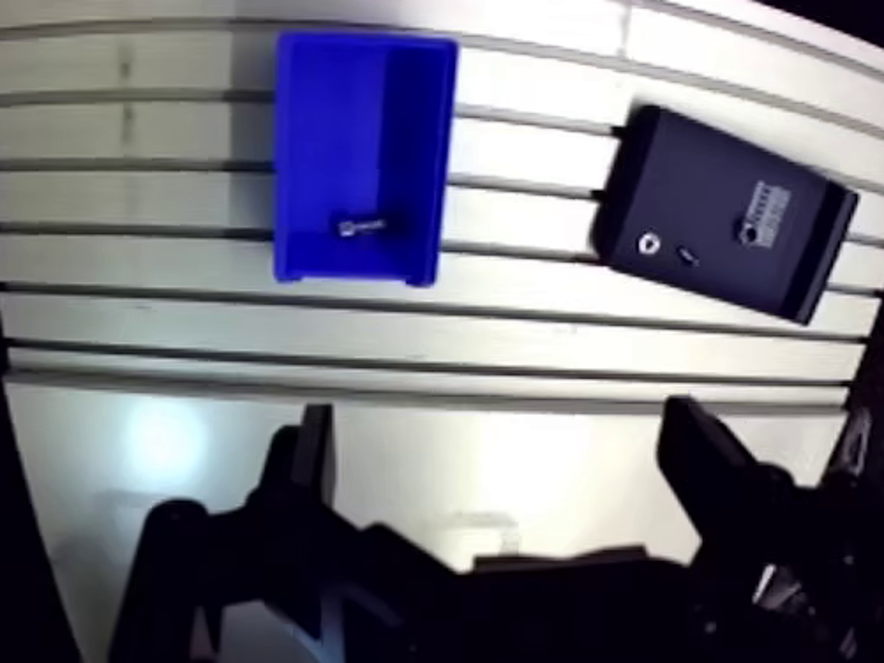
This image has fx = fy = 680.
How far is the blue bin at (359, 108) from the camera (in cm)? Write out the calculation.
True size ~ 10.3 cm
Edges: (274, 154), (449, 161)
Apparent size = sqrt((449 - 274)**2 + (161 - 154)**2) = 175 px
Distance = focal length * true size / apparent size = 680 * 10.3 / 175 = 40.0 cm
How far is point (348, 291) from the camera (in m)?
0.500
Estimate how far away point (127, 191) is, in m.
0.457
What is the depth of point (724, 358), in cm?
54.2
